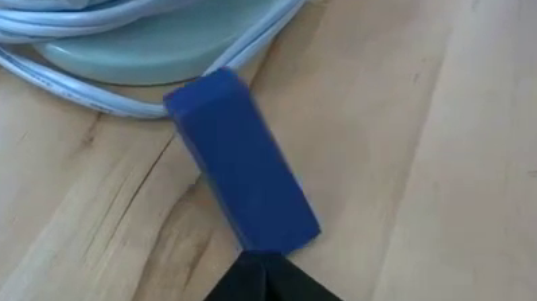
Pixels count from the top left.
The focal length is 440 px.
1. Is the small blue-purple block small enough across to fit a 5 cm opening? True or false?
true
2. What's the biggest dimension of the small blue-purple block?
5.1 cm
